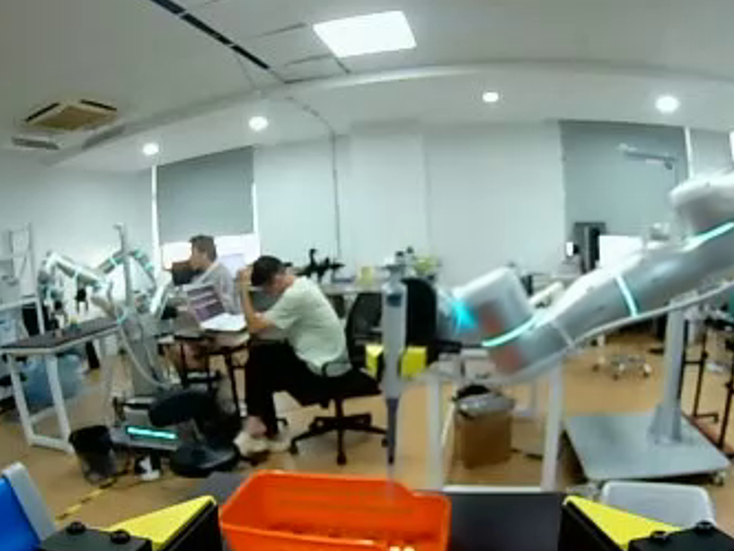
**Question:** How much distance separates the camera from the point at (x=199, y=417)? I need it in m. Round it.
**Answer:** 1.99

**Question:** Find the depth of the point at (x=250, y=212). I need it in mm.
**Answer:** 5819

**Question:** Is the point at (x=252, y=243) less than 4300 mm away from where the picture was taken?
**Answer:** No.

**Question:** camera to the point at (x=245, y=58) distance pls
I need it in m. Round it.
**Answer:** 3.15

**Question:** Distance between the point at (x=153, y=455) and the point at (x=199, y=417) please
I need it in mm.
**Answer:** 796

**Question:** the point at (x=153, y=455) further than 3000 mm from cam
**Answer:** No.

